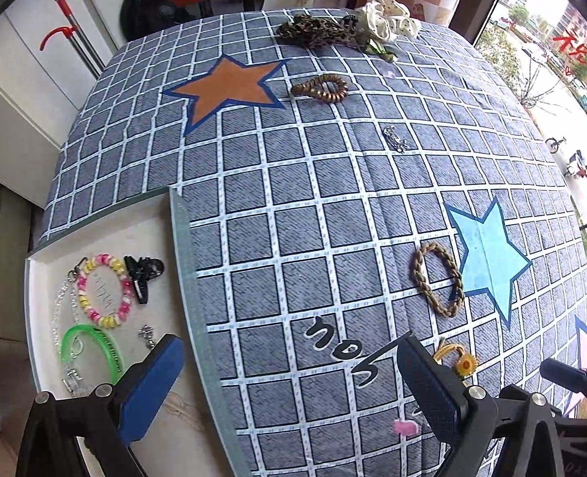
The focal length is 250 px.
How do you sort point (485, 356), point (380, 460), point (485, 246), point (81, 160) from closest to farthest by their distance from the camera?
point (380, 460) → point (485, 356) → point (485, 246) → point (81, 160)

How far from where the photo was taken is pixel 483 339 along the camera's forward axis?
0.563ft

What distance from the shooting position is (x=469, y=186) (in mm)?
219

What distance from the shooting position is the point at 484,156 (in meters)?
0.234

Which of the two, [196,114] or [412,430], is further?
[196,114]

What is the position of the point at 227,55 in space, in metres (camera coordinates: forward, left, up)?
(0.283, 0.090, 0.261)

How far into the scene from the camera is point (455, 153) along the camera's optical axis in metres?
0.231

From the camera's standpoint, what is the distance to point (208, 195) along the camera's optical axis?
8.30 inches

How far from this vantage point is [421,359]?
0.078m

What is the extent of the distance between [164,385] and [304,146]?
21.4 centimetres

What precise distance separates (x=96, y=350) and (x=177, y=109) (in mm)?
265

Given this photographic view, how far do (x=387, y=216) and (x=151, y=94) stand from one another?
1.050ft

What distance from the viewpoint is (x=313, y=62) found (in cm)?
26.8

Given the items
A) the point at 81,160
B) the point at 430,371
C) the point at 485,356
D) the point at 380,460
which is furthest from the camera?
the point at 81,160

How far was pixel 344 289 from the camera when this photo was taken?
18.7 cm

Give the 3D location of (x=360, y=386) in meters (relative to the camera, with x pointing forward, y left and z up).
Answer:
(0.163, -0.051, -0.110)

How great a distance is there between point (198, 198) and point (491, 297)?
28.5 centimetres

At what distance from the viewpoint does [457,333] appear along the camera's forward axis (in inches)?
6.85

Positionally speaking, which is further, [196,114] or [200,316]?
[196,114]

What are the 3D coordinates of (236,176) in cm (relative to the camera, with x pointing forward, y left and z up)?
(21.6, 5.0, 5.5)

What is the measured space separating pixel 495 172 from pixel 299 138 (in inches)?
9.21

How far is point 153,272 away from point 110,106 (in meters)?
0.279

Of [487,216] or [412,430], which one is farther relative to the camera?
[487,216]
